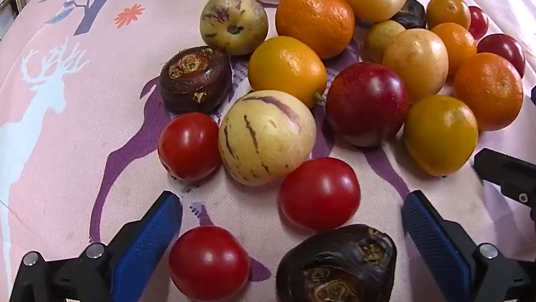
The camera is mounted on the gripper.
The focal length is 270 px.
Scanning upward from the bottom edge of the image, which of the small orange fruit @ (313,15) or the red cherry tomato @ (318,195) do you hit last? the small orange fruit
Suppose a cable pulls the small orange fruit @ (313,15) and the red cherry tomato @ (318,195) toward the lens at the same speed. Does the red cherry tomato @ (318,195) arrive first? yes
